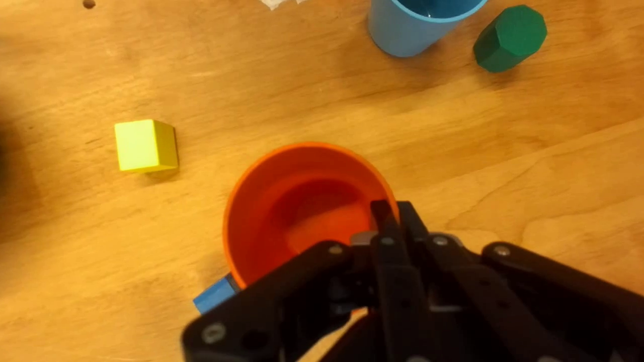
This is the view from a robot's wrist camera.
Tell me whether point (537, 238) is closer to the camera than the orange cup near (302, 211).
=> no
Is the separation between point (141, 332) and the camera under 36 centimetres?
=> yes
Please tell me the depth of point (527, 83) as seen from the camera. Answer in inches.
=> Somewhere near 12.3 inches.
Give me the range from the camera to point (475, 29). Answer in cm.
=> Maybe 31.3 centimetres.
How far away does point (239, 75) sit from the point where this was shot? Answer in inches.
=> Roughly 11.8 inches from the viewpoint.
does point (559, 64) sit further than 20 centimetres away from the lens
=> yes
